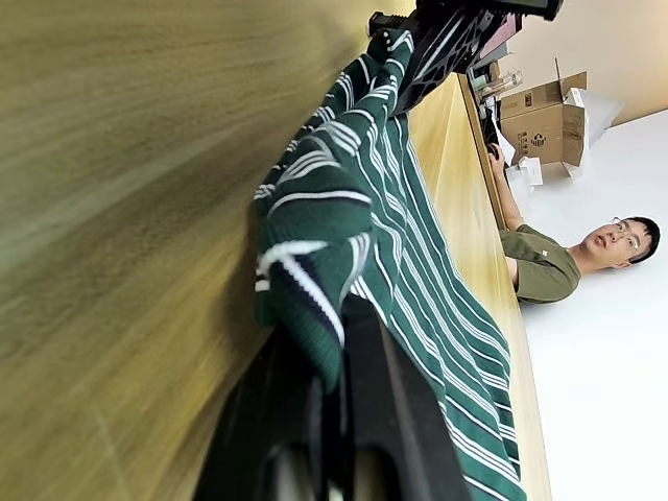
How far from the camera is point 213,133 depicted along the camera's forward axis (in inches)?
3.91

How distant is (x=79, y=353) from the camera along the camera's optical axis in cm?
6.1

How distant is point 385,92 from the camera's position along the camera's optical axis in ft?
0.557

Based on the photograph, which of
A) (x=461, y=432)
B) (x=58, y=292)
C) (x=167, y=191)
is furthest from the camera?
(x=461, y=432)

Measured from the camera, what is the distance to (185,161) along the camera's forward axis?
0.089 m

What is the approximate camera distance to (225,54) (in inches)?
4.38

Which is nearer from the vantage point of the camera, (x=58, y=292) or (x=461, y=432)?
(x=58, y=292)

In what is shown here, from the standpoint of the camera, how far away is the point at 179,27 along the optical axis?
0.316ft

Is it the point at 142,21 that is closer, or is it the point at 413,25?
the point at 142,21

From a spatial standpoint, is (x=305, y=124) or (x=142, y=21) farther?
(x=305, y=124)

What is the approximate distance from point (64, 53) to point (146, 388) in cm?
7.6

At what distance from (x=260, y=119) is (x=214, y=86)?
2.0 centimetres

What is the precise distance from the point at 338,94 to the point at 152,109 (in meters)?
0.107

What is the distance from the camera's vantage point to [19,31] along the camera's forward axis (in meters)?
0.062

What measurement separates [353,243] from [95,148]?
63mm

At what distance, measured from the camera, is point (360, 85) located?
6.97 inches

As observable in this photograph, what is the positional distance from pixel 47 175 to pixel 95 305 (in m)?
0.027

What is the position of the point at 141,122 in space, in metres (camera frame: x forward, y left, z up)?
(0.081, 0.049, 0.037)

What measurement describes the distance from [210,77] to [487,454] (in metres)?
0.254

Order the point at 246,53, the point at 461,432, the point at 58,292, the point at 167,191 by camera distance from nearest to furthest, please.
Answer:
the point at 58,292, the point at 167,191, the point at 246,53, the point at 461,432

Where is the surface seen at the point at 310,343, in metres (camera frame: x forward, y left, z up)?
(0.066, 0.005, -0.016)

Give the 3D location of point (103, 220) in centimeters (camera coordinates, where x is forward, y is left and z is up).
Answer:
(6.9, 5.0, 1.1)

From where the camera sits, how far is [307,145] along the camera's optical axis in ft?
0.400
